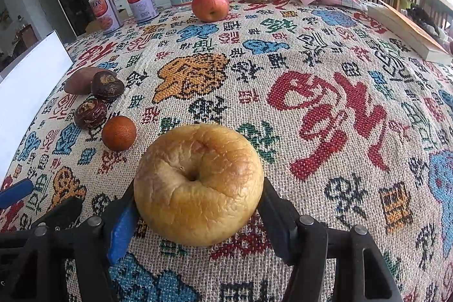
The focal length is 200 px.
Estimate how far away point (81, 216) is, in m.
0.133
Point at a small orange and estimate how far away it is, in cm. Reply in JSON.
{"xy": [119, 132], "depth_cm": 15.6}
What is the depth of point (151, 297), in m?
0.087
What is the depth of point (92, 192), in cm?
14.7
